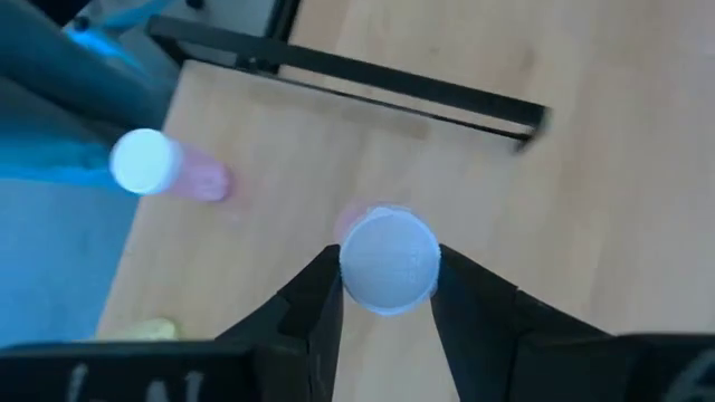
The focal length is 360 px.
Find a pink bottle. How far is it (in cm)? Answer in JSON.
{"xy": [158, 165], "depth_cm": 14.4}
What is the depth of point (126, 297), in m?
0.202
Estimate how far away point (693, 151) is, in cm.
31.1
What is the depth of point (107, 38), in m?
1.141
